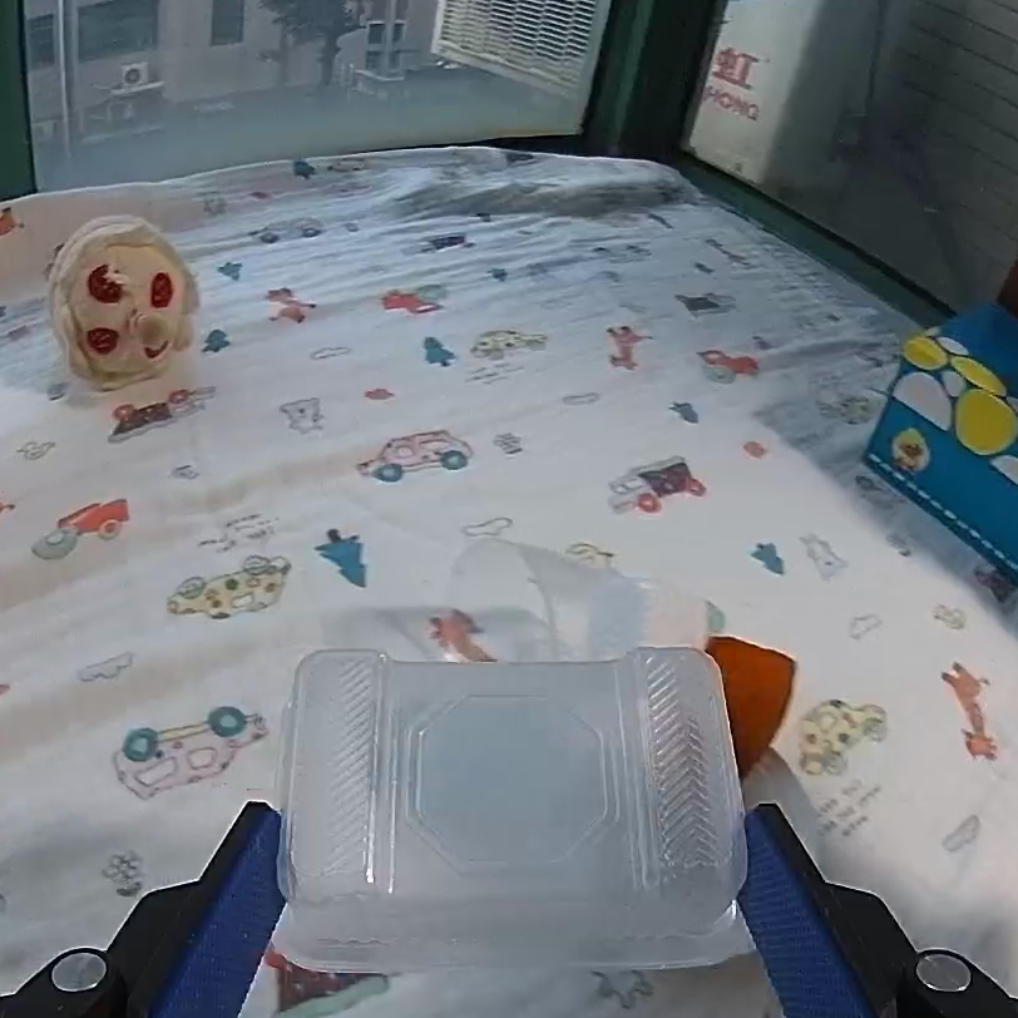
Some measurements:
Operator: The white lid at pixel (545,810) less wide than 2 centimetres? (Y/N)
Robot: N.
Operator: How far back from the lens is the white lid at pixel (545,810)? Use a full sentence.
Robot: Relative to the camera, the white lid at pixel (545,810) sits at a depth of 11.6 centimetres.
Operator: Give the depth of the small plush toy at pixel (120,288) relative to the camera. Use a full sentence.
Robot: In camera coordinates, the small plush toy at pixel (120,288) has a depth of 31.6 centimetres.
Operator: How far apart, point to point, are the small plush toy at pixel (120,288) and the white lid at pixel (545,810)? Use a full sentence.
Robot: In the real scene, the small plush toy at pixel (120,288) and the white lid at pixel (545,810) are separated by 33.7 centimetres, point to point.
